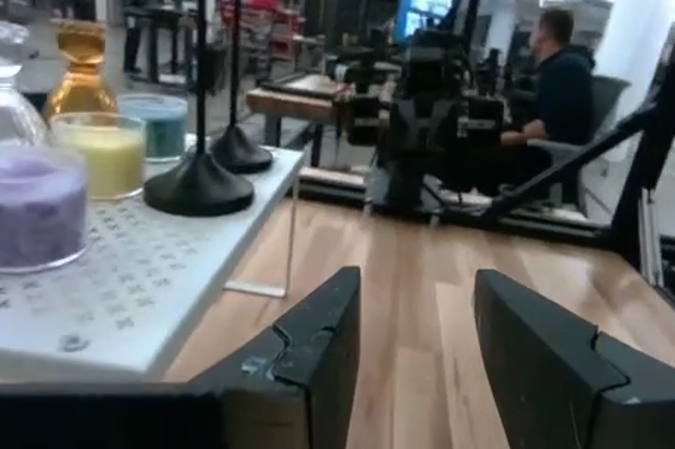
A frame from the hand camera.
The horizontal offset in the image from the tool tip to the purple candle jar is 17.2 cm to the left.
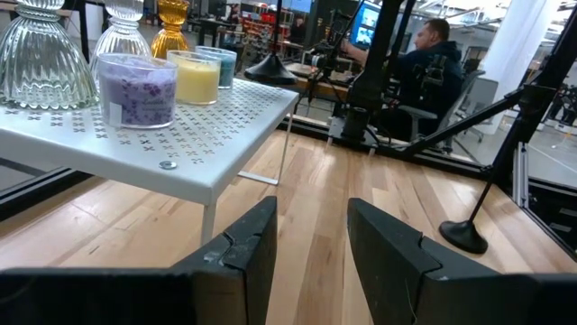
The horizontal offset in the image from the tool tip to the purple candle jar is 11.9 cm to the left.
